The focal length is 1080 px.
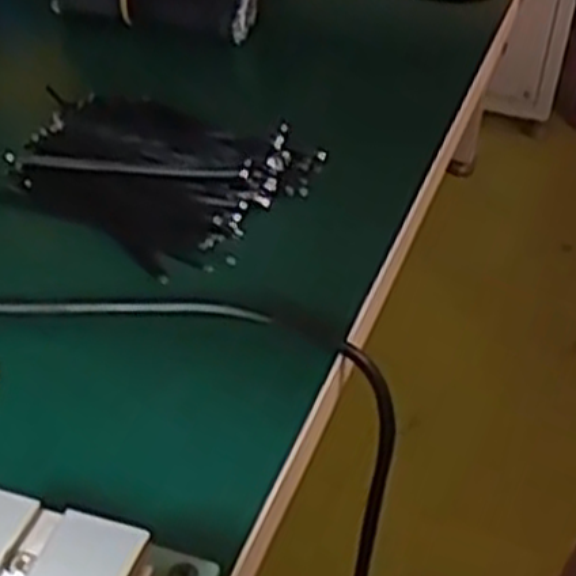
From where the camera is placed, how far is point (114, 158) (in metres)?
0.457

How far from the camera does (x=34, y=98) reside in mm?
663

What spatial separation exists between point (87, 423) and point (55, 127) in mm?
179

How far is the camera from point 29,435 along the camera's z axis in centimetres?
34.1

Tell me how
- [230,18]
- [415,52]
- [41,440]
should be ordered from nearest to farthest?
1. [41,440]
2. [230,18]
3. [415,52]

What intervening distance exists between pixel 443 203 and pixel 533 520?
661 mm

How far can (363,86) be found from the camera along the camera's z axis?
2.010ft

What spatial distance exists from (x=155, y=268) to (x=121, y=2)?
0.212 m

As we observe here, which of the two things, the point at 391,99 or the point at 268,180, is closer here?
the point at 268,180

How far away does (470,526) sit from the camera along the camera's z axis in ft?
4.717

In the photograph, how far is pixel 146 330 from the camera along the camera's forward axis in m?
0.369

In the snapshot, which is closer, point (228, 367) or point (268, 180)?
point (228, 367)

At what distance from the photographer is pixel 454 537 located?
4.722 feet

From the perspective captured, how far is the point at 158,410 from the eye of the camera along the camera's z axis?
35.0cm

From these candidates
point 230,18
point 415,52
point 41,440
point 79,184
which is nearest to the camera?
point 41,440

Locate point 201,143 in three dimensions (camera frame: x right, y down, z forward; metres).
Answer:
(-0.036, -0.061, 0.463)

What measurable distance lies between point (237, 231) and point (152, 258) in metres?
0.036

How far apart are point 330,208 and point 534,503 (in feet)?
3.489

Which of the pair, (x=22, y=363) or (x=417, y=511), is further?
(x=417, y=511)

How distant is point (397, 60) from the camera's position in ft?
2.045

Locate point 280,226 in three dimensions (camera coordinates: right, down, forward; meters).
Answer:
(-0.003, -0.025, 0.439)

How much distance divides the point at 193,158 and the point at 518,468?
1061 mm

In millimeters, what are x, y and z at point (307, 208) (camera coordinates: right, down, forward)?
(8, -33, 454)
